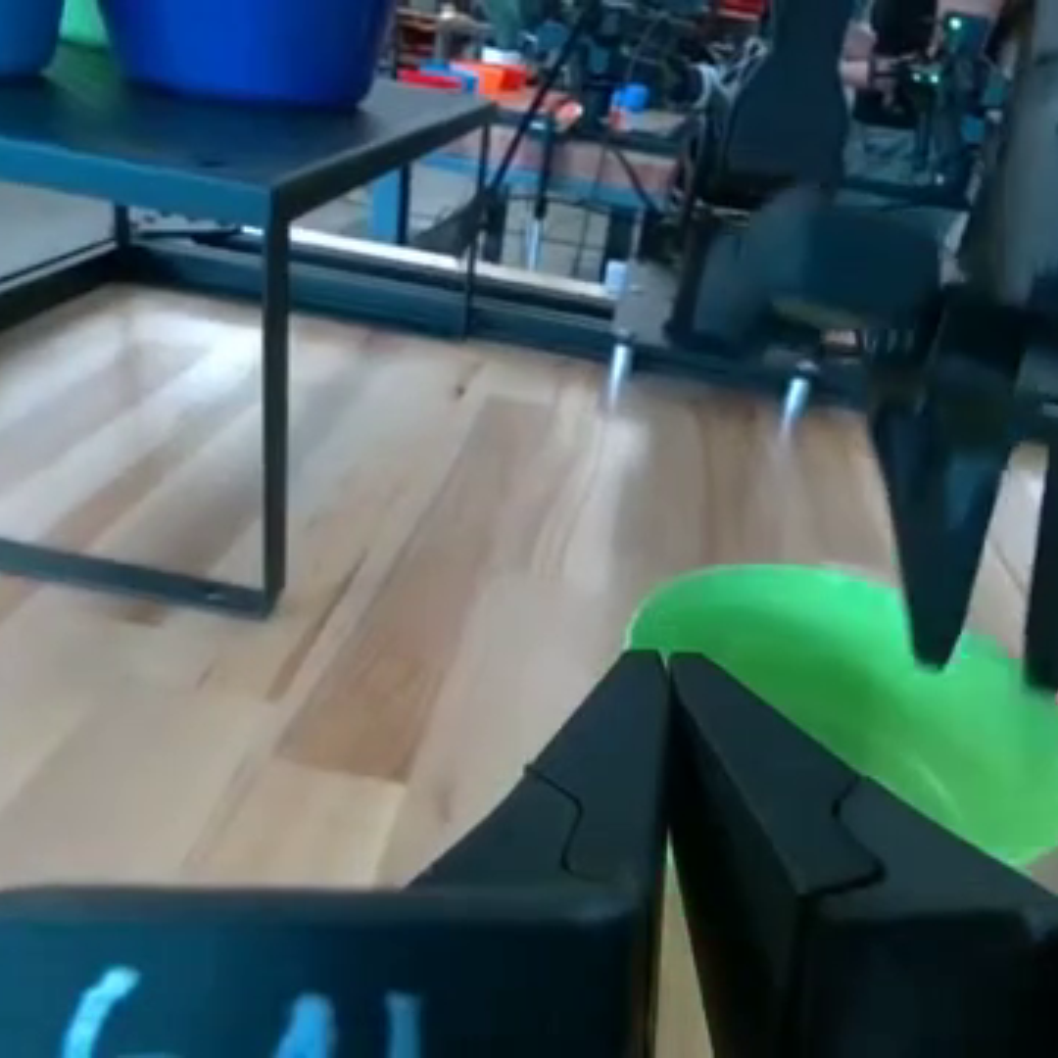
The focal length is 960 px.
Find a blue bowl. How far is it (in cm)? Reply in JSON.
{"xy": [221, 48], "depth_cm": 33.9}
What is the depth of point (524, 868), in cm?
5.9
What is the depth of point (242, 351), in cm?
50.6
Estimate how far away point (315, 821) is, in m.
0.240
